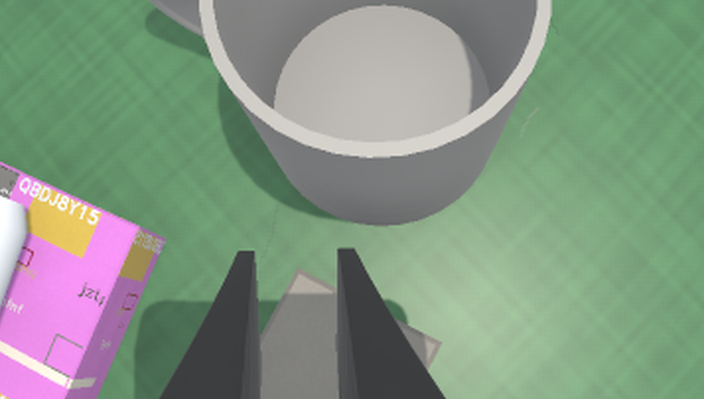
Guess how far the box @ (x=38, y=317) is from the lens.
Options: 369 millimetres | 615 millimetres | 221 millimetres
221 millimetres
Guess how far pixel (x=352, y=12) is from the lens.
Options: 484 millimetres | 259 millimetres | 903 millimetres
259 millimetres
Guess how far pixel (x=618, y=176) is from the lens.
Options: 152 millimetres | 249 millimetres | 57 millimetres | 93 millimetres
249 millimetres
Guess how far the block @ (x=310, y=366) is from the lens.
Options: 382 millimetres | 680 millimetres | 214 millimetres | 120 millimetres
214 millimetres
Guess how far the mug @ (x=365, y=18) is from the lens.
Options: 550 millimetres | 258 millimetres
258 millimetres
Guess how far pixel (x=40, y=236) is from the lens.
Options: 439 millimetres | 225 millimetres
225 millimetres
